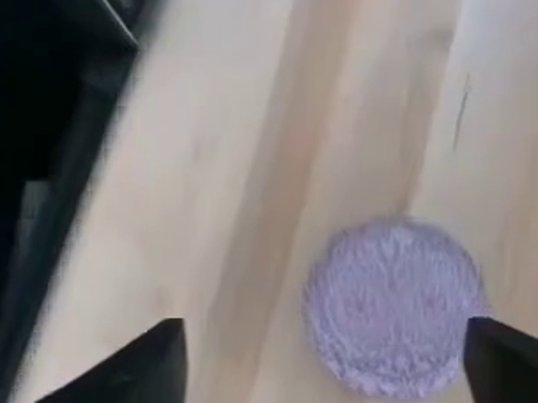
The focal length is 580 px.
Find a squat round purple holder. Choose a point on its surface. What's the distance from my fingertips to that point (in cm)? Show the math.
Where the fingertips would meet: pixel (341, 348), depth ≈ 10.9 cm
Squat round purple holder: pixel (391, 290), depth ≈ 19.3 cm
Ahead = object depth - fingertip depth = 19.3 - 10.9 = 8.4 cm
Right of the fingertips ≈ 2.5 cm
Down from the fingertips ≈ -0.5 cm
Total distance = sqrt(ahead^2 + right^2 + down^2) = sqrt(8.4^2 + 2.5^2 + (-0.5)^2) = 8.8 cm
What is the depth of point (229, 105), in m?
0.262
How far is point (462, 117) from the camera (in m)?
0.247
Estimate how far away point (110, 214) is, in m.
0.255
